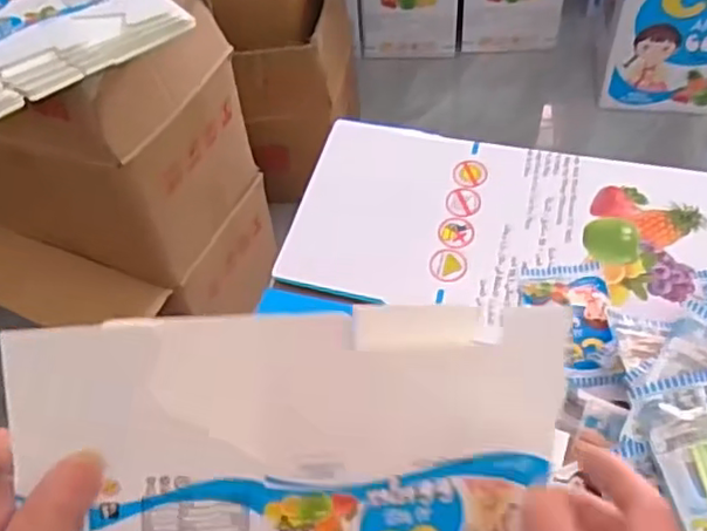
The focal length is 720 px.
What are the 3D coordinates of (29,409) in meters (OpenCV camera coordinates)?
(-0.126, 0.056, 0.281)

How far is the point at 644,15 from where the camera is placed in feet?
4.42

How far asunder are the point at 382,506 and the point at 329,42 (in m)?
0.97

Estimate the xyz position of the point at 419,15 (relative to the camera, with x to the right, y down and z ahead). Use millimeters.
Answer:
(144, -545, 1568)

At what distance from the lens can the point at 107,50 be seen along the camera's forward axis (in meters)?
0.74

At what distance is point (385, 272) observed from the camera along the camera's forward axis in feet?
1.97

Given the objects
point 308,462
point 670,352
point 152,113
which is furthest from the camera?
point 152,113

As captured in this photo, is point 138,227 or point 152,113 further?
point 138,227

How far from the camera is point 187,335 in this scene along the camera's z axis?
0.980 ft

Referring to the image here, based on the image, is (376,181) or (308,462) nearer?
(308,462)

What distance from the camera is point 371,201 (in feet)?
2.12

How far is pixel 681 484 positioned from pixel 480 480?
0.15m

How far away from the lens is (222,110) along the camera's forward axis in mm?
983

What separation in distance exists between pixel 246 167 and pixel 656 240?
65.8cm

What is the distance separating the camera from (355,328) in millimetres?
324

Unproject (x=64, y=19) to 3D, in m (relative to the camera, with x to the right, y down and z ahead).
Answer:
(-0.318, -0.271, 0.776)

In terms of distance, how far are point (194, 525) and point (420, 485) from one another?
0.342ft

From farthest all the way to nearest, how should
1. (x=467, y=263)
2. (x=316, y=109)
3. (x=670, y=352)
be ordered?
(x=316, y=109) > (x=467, y=263) > (x=670, y=352)

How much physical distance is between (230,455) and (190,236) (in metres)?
0.72

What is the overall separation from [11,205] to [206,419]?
0.94 meters

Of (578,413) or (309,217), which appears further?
(309,217)

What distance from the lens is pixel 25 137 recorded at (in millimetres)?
871

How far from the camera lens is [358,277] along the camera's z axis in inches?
23.53
